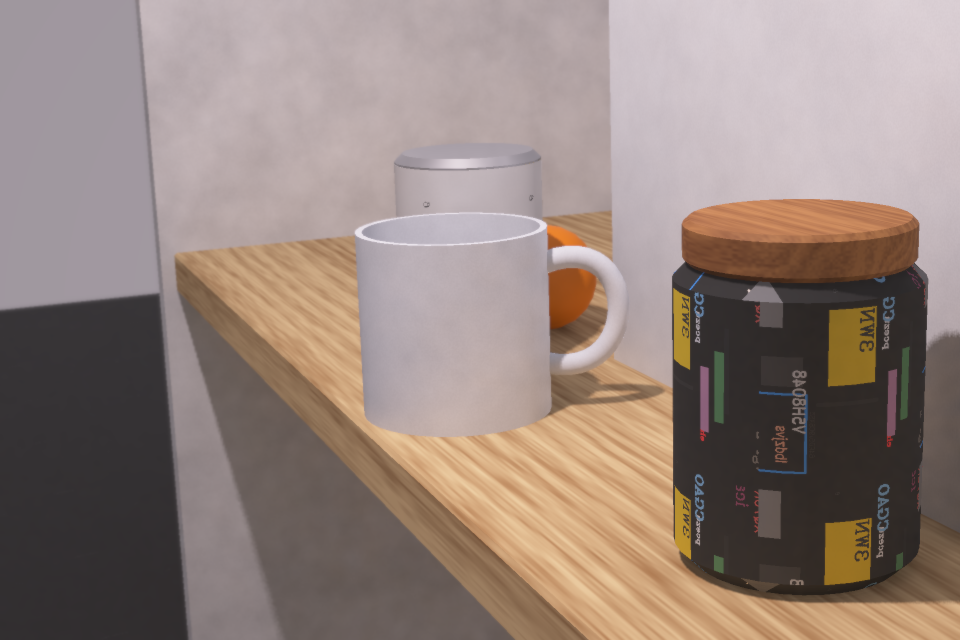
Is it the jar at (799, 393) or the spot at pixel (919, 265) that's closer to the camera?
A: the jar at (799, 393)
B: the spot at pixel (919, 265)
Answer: A
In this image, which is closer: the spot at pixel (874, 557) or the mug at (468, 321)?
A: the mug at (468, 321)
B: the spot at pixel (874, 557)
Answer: B
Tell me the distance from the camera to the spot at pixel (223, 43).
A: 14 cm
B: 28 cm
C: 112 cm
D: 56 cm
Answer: C
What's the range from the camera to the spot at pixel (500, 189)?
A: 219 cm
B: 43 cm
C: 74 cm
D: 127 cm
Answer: C
